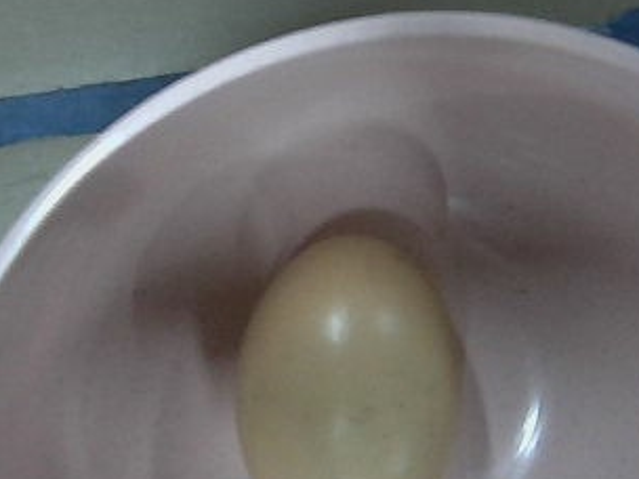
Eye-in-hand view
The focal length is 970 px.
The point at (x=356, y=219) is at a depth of 19.5 centimeters.
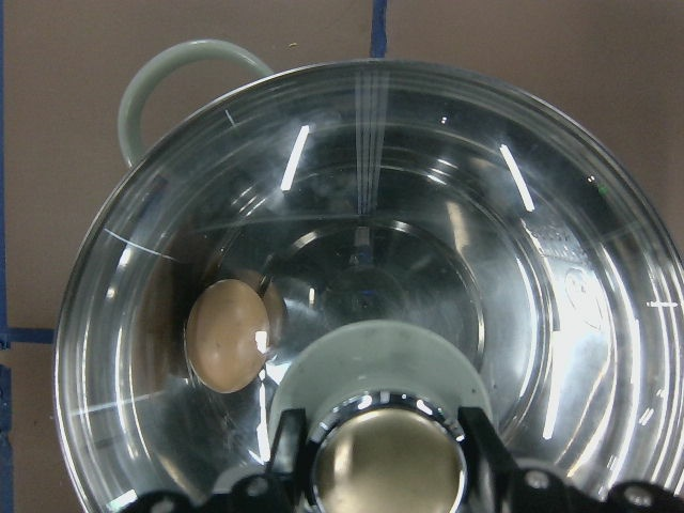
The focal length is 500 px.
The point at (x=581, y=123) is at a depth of 31.1 centimeters.
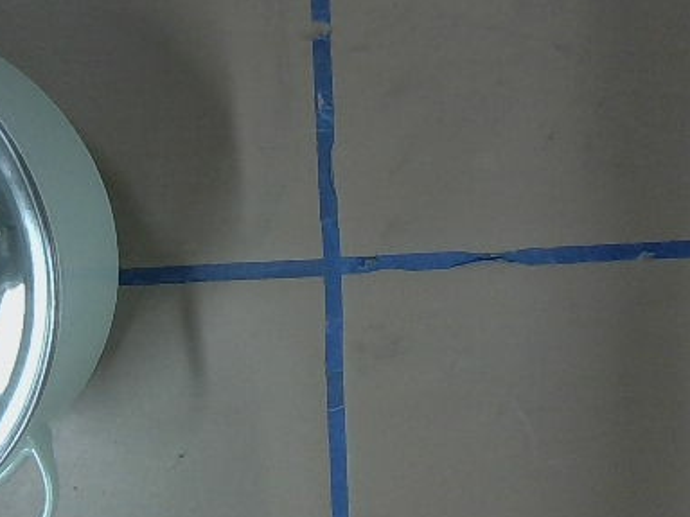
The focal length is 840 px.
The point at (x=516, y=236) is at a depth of 48.2 centimeters.
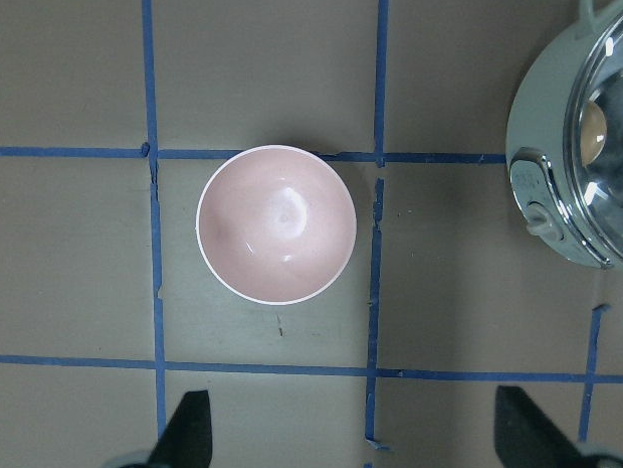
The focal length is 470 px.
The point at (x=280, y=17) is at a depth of 46.5 centimeters.
